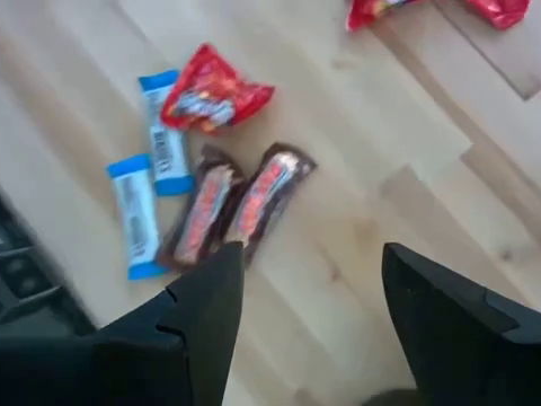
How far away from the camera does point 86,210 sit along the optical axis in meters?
0.32

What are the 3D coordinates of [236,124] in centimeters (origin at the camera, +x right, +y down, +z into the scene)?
(-2.4, -5.5, 26.1)

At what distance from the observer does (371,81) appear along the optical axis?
0.27 metres

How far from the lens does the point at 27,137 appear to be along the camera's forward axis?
0.33 metres

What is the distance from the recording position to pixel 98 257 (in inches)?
12.35

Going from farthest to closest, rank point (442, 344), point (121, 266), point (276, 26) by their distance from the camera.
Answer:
point (121, 266)
point (276, 26)
point (442, 344)

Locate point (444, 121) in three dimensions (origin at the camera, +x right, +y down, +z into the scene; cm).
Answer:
(12.4, -5.8, 25.5)

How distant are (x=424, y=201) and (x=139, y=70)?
0.25m

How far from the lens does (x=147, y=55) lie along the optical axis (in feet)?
0.99

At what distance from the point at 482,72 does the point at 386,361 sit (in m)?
0.22

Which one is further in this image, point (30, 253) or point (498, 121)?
point (30, 253)

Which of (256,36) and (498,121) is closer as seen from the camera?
(498,121)

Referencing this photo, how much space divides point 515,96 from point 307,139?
0.487 ft

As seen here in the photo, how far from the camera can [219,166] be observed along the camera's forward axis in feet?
0.89

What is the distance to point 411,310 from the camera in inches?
3.44

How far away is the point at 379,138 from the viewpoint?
26.5 centimetres

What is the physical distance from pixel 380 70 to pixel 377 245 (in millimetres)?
128

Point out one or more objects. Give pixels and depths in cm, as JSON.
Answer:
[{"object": "red packet", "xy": [211, 96], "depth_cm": 26.9}]
